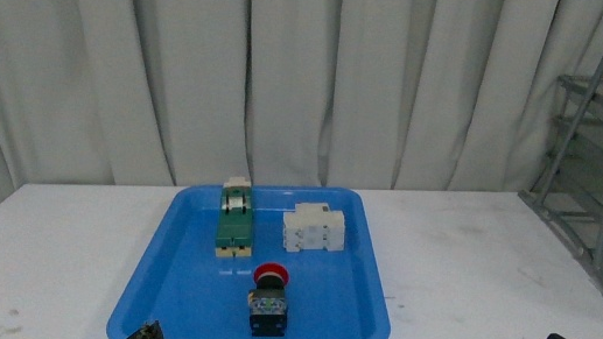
Seen from the camera, would moving leftward make the gripper's sideways miss of the button at (270, 301) worse?
no

Which side of the image centre is crowded by the blue tray at (141, 308), right or left?
left

